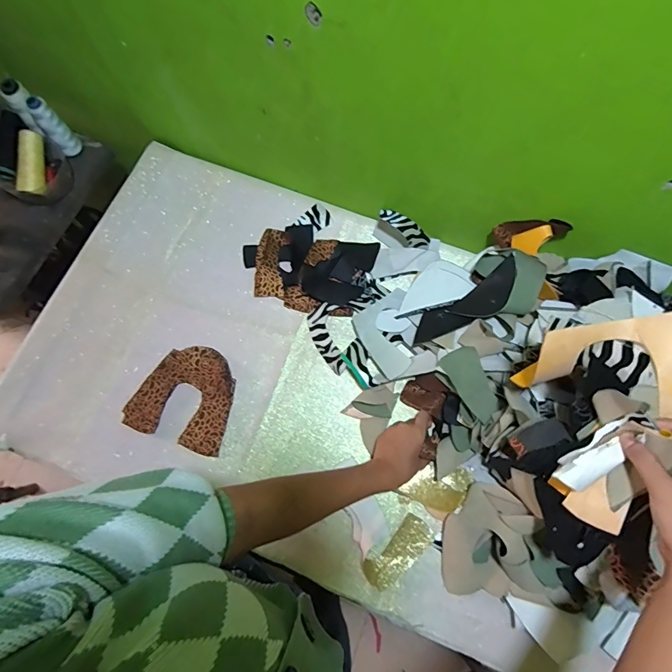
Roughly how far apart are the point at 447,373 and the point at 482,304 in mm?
134

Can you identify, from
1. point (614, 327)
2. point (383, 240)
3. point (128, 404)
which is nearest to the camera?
point (614, 327)

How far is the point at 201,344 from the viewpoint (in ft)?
2.251

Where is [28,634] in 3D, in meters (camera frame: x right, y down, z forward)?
(-0.129, 0.125, 0.170)

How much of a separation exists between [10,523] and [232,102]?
2.207ft

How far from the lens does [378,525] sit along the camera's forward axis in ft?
1.967

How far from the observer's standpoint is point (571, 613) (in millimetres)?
549

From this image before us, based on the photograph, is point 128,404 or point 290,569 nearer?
point 290,569

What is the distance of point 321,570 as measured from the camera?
591mm

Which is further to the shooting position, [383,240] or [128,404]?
[383,240]

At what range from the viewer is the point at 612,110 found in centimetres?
43.9

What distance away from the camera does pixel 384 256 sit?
0.718 meters

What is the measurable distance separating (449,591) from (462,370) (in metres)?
0.321

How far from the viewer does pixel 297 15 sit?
459 mm

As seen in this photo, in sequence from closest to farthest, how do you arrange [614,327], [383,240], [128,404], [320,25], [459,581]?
[614,327]
[320,25]
[459,581]
[128,404]
[383,240]

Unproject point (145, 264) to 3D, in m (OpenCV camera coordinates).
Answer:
(-0.346, -0.130, 0.737)

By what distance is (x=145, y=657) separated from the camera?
0.189m

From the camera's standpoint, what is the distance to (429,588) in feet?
1.942

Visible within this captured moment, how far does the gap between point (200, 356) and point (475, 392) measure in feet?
1.434

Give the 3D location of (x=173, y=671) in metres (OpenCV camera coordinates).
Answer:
(-0.079, 0.164, 0.197)

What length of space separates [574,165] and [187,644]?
622mm

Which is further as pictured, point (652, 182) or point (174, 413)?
point (174, 413)

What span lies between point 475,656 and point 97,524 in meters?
0.567
